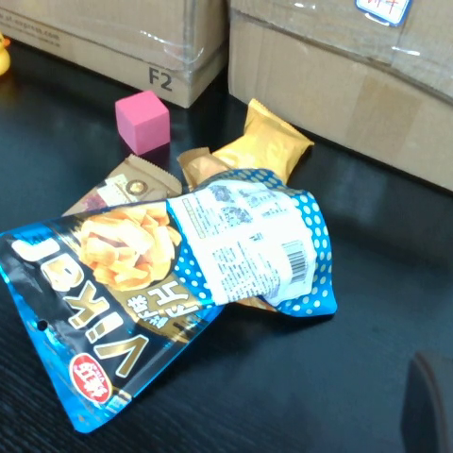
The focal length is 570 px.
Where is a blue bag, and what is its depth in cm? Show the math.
Pixel: (176, 282)
Opposite edges: (31, 339), (315, 201)
Span in pixels = √((315 − 31)² + (339 − 201)²) = 316 px
Actual span ≈ 23.1 cm
Depth = focal length × actual span / span in pixels = 570 × 23.1 / 316 = 41.7 cm
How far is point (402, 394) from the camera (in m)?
0.411
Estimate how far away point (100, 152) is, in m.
0.533
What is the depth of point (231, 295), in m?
0.391
